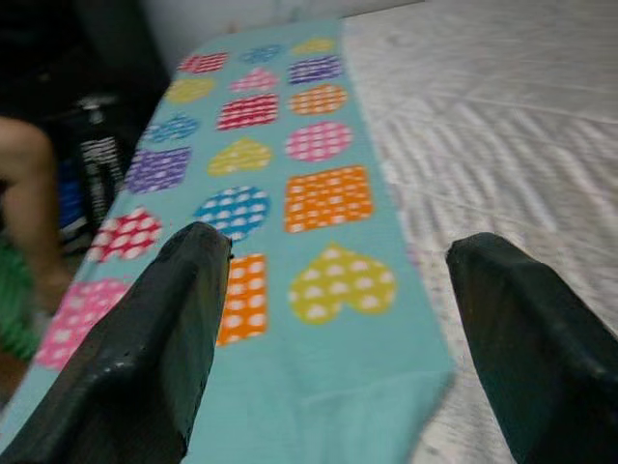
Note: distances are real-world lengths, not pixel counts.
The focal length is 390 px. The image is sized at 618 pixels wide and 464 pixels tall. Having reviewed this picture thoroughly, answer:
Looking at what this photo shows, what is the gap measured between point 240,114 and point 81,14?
478mm

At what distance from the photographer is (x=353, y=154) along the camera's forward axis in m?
0.70

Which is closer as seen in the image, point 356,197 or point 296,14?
point 356,197

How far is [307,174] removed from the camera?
680 mm

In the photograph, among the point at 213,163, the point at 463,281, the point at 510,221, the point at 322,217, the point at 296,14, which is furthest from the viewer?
the point at 296,14

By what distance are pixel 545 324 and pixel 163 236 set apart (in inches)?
24.67

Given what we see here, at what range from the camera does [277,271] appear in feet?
1.72

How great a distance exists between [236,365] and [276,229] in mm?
220

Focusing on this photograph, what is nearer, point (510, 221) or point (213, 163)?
point (510, 221)

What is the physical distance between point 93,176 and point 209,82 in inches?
17.90

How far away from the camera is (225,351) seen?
447 mm

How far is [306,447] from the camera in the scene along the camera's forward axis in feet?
1.16

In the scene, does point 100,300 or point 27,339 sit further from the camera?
point 27,339

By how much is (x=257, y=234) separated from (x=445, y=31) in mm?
822

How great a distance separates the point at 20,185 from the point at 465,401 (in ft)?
3.37

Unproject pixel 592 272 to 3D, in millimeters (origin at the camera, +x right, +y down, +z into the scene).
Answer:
(318, 51, 439)

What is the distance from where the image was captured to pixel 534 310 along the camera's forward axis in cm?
6.7

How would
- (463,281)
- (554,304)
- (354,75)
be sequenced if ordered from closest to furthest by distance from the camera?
(554,304) → (463,281) → (354,75)

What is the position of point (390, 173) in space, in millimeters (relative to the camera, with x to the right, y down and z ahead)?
(132, -87, 638)

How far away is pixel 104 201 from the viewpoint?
1.17 metres

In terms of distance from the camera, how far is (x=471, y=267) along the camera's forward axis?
3.59 inches

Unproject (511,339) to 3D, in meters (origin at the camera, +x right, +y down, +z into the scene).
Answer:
(0.038, 0.021, 0.074)

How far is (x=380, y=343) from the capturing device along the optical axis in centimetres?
41.8
